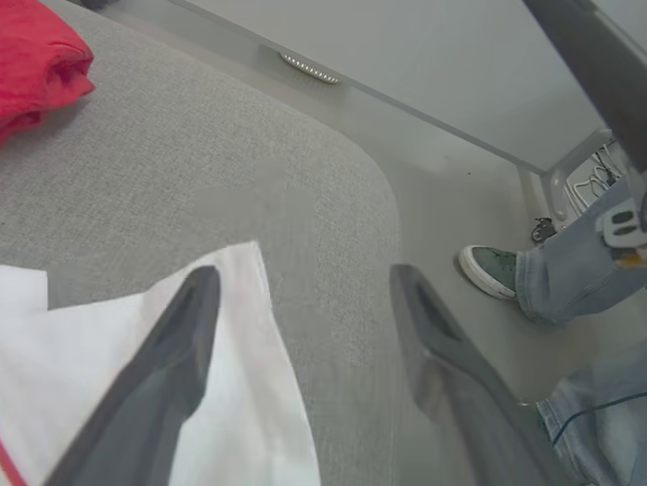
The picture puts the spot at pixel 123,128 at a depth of 0.286 m.
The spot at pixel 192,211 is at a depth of 0.276 m.
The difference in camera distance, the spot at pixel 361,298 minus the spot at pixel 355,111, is -0.806 m.
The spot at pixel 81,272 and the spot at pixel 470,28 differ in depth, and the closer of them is the spot at pixel 81,272.
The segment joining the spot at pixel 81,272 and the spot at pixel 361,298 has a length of 0.170 m.
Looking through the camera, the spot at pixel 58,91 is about 0.242 m away.
